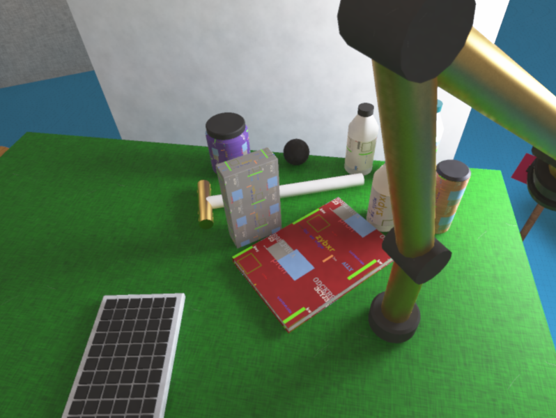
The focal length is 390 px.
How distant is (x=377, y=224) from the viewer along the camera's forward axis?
70.6 centimetres

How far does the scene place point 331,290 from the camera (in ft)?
2.018

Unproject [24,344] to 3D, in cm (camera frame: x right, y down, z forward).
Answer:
(-38.2, 20.4, 59.3)

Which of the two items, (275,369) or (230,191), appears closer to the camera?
(275,369)

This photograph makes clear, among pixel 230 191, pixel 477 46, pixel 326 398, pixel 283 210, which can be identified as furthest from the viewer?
pixel 283 210

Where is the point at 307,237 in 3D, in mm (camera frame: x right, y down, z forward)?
(52, 50, 692)

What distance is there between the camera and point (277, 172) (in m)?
0.625

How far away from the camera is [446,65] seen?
9.29 inches

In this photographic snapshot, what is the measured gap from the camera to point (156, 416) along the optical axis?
50.1cm

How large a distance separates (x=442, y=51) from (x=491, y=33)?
0.907 meters

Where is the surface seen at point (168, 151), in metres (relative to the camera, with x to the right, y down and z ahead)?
(-0.255, -0.134, 0.911)

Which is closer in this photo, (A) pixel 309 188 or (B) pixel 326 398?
(B) pixel 326 398

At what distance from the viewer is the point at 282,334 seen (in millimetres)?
585

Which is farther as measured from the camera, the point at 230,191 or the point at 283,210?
the point at 283,210

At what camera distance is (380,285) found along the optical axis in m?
0.636

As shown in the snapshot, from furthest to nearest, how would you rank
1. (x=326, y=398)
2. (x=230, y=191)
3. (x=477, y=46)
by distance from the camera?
1. (x=230, y=191)
2. (x=326, y=398)
3. (x=477, y=46)

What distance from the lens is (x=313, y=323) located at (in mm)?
596

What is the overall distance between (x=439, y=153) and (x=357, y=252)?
71.6 cm

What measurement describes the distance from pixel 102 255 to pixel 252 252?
0.900ft

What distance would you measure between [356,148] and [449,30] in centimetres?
56.0

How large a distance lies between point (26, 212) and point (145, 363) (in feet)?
1.493

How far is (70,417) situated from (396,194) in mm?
487

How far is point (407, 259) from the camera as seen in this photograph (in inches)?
17.50
